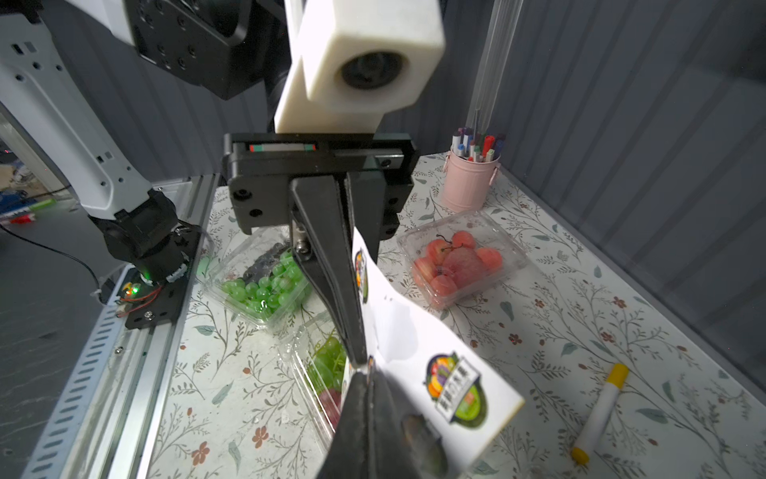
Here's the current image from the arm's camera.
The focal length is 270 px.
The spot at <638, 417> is 0.0 cm above the table.
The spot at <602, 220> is 3.0 cm above the table.
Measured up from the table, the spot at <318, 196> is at 29.5 cm.
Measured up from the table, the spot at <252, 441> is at 0.0 cm.
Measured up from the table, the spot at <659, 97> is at 22.6 cm.
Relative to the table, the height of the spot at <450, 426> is 27.8 cm.
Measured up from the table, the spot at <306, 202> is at 29.5 cm.
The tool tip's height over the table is 26.4 cm.
